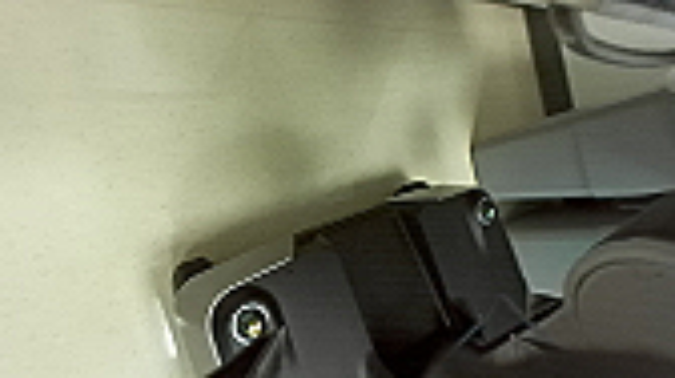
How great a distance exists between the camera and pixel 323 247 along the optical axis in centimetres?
59.7

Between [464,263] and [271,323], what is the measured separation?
1.342 feet

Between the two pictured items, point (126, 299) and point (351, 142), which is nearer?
point (126, 299)

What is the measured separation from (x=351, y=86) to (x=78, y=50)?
2.033ft

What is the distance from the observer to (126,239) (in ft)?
2.287

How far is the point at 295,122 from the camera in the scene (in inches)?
35.60

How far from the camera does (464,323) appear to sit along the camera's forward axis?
26.92 inches

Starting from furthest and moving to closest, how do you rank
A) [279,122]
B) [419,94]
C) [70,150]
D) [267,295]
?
[419,94]
[279,122]
[70,150]
[267,295]

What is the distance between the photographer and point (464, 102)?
125.9cm

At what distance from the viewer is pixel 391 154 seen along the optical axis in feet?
3.453

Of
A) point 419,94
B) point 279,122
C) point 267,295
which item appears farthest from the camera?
point 419,94

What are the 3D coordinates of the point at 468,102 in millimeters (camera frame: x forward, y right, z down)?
(1272, 457, -302)

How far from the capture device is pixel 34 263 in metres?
0.633

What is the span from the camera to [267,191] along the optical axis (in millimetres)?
841

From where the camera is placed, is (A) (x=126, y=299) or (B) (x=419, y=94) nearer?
(A) (x=126, y=299)

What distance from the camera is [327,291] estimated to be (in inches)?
22.60

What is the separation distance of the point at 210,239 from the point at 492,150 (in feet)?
2.929

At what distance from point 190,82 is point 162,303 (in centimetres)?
46.5

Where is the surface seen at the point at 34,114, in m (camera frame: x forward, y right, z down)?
(0.659, -0.549, -0.135)

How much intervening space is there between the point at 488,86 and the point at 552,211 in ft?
1.679

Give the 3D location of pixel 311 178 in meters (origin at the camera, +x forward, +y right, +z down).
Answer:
(0.904, -0.064, -0.025)

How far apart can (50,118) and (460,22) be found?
124.6cm

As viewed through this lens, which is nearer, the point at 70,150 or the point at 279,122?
the point at 70,150
